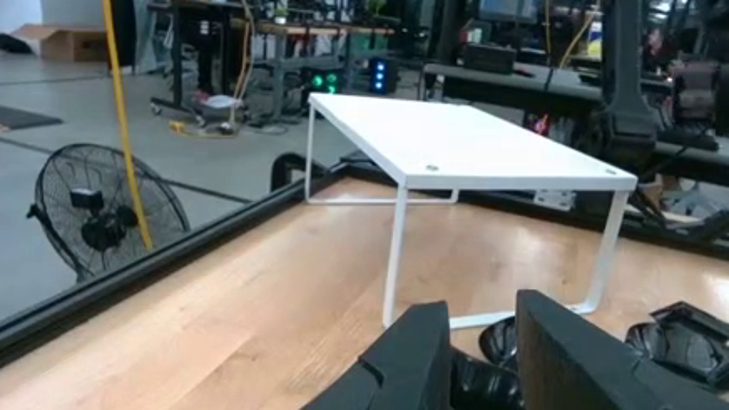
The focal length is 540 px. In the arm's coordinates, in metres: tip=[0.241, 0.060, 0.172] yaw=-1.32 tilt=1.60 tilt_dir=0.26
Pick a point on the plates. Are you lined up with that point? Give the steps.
Plates: pixel (689, 347)
Spot straight below the gripper: below the image
Offset right in the image ≈ 0.221 m
Offset up in the image ≈ 0.278 m
Image right, in the arm's axes = (cos(yaw), sin(yaw)) = (cos(-1.32), sin(-1.32)) = (0.248, -0.969)
Image up, in the arm's axes = (-sin(yaw), cos(yaw)) = (0.969, 0.248)
Move = offset right × image right + offset up × image up = 0.221 × (0.248, -0.969) + 0.278 × (0.969, 0.248) = (0.324, -0.145) m
Goal = tip + move = (0.241, 0.060) + (0.324, -0.145) = (0.565, -0.085) m
Distance to move = √(0.324² + (-0.145)²) = 0.355 m
Lined up (within 0.02 m)? 0.355 ≥ 0.02, so no
